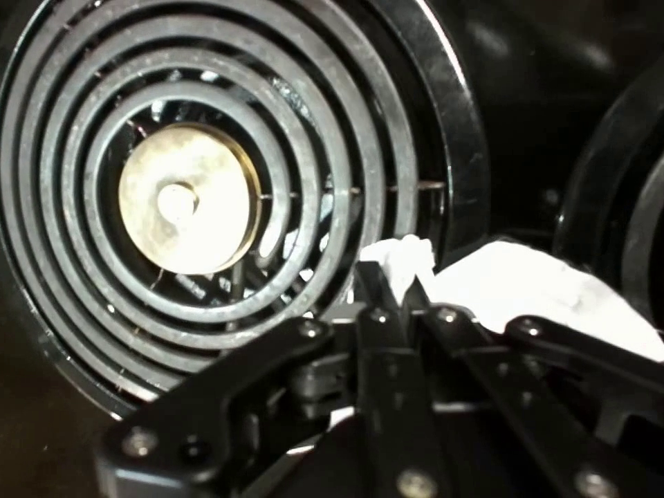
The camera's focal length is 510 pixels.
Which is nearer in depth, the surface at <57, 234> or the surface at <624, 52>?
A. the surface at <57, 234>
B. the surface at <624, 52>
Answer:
B
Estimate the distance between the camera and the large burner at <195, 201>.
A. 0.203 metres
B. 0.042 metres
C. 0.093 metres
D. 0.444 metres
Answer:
A
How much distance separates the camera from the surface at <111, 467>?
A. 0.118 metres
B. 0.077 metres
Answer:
B
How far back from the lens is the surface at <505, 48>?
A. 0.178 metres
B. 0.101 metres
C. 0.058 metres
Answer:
A
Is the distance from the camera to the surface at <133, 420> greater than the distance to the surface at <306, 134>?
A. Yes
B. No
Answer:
B
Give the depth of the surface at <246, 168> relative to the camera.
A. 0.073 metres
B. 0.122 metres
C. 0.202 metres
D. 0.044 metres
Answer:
C
